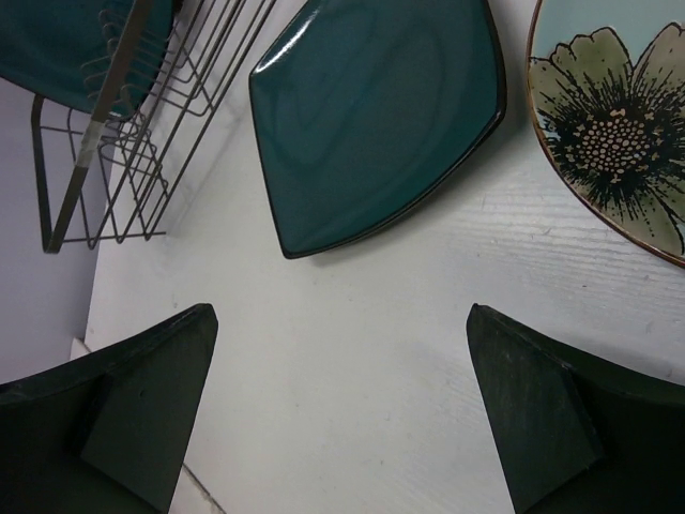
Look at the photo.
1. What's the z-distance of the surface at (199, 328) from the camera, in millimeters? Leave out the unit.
134
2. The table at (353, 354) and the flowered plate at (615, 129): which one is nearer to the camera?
flowered plate
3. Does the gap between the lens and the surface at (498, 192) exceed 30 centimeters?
Nope
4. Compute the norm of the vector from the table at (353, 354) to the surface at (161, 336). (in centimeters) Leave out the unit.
17
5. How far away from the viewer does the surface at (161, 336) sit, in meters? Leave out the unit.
0.11
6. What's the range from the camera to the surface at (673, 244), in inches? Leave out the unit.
6
